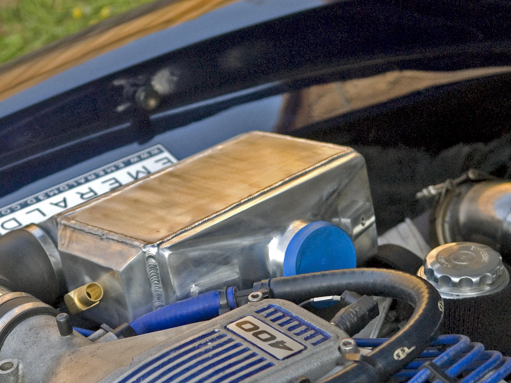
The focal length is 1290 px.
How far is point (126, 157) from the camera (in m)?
1.366
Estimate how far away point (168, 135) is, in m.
1.396
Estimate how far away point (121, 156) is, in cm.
136.8
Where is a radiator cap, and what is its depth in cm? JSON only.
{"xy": [464, 269], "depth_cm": 114.7}
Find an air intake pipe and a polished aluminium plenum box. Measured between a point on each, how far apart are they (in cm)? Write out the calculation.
Air intake pipe: pixel (13, 266), depth: about 118.9 cm
Polished aluminium plenum box: pixel (212, 221), depth: about 110.7 cm
Gap in the image plane: about 18.3 cm
Depth gap = 118.9 - 110.7 = 8.2 cm
Distance = sqrt(gap in the image plane^2 + depth gap^2) = sqrt(18.3^2 + 8.2^2) = 20.1 cm
